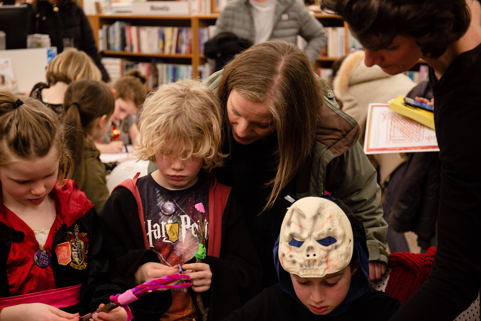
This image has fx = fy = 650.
<question>Grasp planning: width of the white skull mask? Use feet.</question>
<answer>0.6 feet</answer>
<question>Which is further off, the white skull mask or the smartphone in hand?</question>
<answer>the smartphone in hand</answer>
<question>What's the as-the-crow-flies distance from the smartphone in hand at (418, 104) to the white skull mask at (315, 238)? Use feet.</question>
<answer>3.1 feet</answer>
